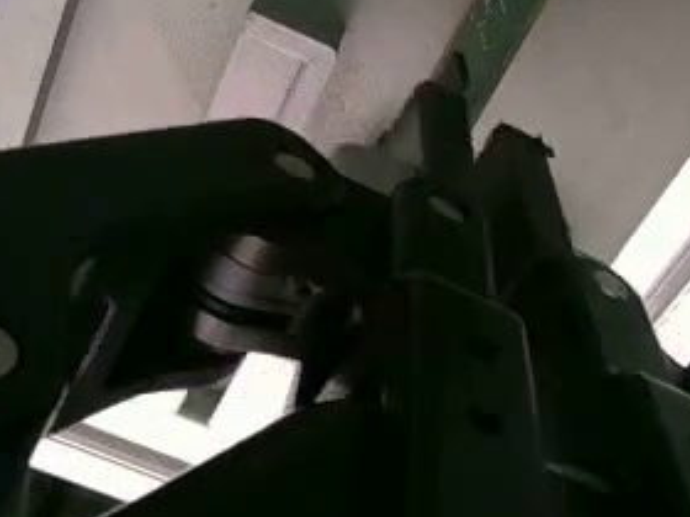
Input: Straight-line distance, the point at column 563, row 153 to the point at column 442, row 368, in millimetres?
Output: It's about 113 mm.
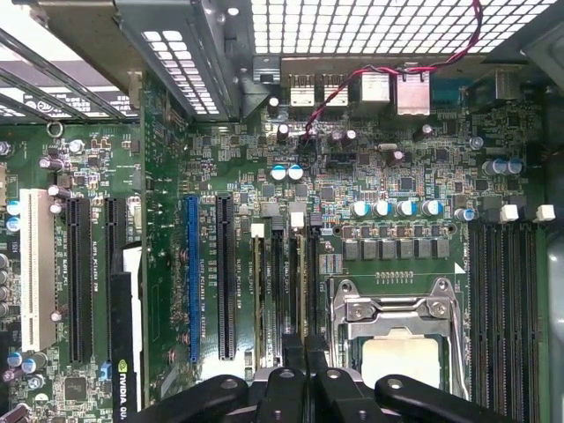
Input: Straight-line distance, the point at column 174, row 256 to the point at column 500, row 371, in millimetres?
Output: It's about 193 mm.
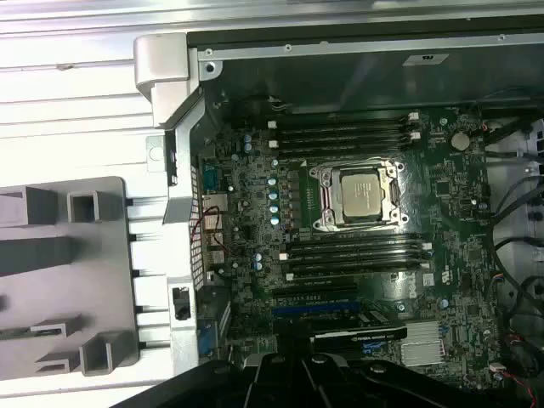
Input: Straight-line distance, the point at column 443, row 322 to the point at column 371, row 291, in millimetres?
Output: It's about 85 mm.
